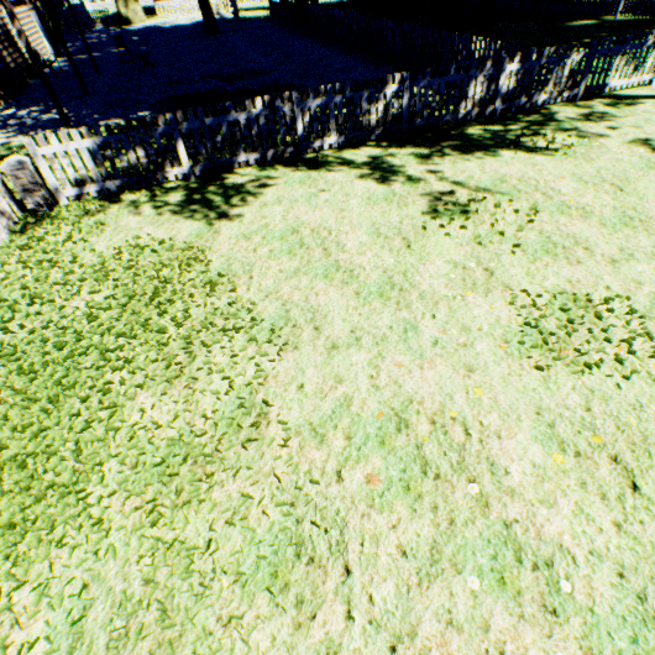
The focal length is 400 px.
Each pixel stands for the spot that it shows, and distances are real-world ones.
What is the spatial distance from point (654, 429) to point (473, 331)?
1855 millimetres

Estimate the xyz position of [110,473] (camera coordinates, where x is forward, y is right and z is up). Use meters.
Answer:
(3.67, -1.97, -1.34)

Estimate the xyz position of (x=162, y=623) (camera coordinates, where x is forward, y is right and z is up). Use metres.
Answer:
(2.78, -1.14, -2.06)

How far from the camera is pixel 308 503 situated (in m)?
3.26

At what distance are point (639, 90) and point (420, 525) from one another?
13351 mm

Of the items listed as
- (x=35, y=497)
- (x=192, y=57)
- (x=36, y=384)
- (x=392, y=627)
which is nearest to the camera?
(x=392, y=627)

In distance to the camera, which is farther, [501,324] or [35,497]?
[501,324]

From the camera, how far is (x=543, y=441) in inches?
136

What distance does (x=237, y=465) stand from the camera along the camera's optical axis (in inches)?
142

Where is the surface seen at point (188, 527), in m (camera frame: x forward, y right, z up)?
(3.24, -1.13, -1.62)

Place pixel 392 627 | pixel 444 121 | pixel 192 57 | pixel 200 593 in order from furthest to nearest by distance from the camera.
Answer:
pixel 192 57, pixel 444 121, pixel 200 593, pixel 392 627

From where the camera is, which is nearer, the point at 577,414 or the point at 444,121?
the point at 577,414

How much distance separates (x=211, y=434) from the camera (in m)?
3.79

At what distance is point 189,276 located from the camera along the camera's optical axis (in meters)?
5.94

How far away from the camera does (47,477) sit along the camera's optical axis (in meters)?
3.72

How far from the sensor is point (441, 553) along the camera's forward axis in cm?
290

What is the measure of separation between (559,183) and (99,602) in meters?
8.47

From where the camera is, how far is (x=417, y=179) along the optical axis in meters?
7.65

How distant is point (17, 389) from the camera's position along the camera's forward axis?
4.51 metres

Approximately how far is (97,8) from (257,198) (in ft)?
271

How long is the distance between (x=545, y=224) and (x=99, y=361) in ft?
21.5

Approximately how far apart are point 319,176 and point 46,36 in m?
26.7

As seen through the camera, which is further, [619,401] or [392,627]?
[619,401]
